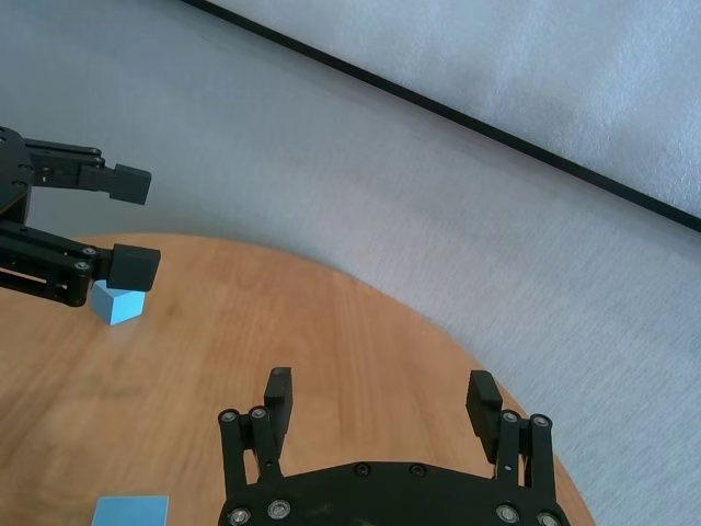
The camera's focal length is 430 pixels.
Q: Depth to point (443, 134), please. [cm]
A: Roughly 49.9 cm.
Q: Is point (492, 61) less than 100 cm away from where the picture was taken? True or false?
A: true
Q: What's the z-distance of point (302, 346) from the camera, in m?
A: Depth: 0.435 m.
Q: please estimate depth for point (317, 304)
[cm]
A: 51.1 cm or so.
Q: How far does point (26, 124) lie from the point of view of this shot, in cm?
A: About 75.6 cm from the camera.
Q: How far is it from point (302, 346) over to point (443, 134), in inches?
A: Just about 11.3 in.
